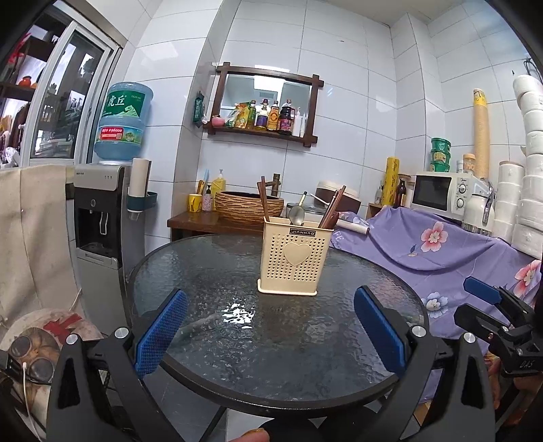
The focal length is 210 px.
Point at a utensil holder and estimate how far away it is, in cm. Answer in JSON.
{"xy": [289, 269], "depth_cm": 43.1}
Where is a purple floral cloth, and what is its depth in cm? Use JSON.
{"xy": [427, 251], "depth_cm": 77.9}
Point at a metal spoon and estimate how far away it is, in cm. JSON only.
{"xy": [297, 214], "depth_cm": 43.1}
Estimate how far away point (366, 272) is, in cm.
63.2
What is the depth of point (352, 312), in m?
0.393
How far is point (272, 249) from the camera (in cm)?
41.6
